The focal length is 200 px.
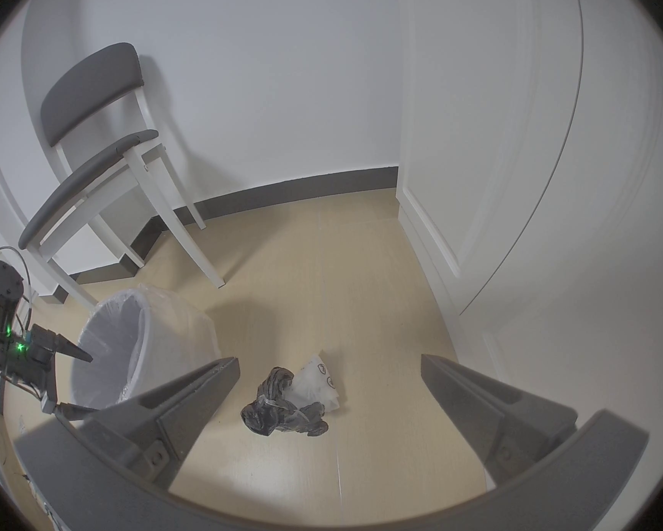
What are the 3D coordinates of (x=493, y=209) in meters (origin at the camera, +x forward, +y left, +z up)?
(0.203, -0.204, 0.068)

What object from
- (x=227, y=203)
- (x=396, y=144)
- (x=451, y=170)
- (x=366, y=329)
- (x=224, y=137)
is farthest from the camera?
(x=227, y=203)

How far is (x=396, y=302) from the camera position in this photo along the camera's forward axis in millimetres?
452

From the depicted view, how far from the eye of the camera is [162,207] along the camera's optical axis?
321 mm

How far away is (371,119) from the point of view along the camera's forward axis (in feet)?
1.851

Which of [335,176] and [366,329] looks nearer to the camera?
[366,329]

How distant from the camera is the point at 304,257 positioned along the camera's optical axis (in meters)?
0.574

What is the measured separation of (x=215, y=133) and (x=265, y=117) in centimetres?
18.7

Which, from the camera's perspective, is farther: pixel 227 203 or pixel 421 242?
pixel 227 203

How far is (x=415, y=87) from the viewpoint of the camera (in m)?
0.292

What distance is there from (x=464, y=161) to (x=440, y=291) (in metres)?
0.274

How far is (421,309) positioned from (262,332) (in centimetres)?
37.1

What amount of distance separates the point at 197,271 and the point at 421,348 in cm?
68.5

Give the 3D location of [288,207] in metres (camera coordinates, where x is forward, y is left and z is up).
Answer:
(0.754, 0.169, 0.228)

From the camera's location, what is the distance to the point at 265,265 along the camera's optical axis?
0.568m

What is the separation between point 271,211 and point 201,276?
1.179 feet

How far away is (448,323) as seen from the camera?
15.00 inches

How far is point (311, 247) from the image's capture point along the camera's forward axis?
59.5cm

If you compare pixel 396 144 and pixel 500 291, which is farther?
pixel 396 144

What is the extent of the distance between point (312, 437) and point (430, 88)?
65.1cm

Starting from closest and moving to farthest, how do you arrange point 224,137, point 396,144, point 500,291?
point 500,291
point 224,137
point 396,144

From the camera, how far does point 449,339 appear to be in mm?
377

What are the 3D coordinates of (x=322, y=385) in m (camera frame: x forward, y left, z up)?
(0.310, 0.014, -0.204)
